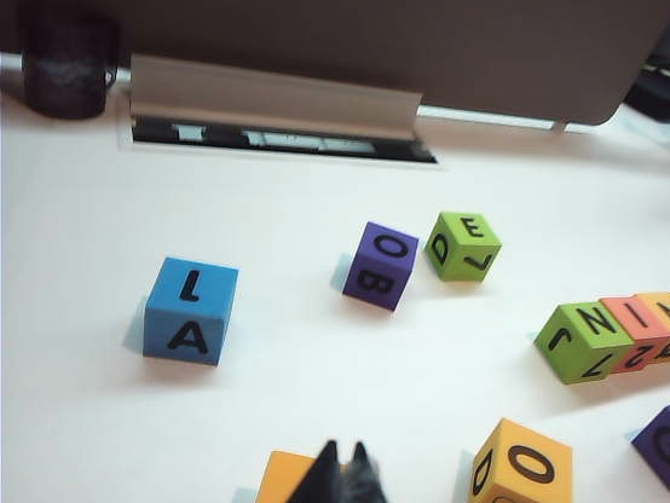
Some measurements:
In the picture, is the blue block at (x=191, y=295) further left or further right than the yellow block at (x=520, y=492)? Return JSON.
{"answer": "left"}
Can you say whether the green block at (x=463, y=247) must move left to come in line with the gripper, which is not moving? Return JSON.
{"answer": true}
For reaching the yellow block at (x=520, y=492), does the green block at (x=463, y=247) go up or down in the picture? Return JSON.
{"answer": "down"}
The yellow block at (x=520, y=492) remains still. In the picture, must the blue block at (x=191, y=295) travel down or up to get to it? Return JSON.
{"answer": "down"}
Assess: does a 100 mm forward motion of the gripper take the fingertips past the blue block at (x=191, y=295)? Return JSON.
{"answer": false}
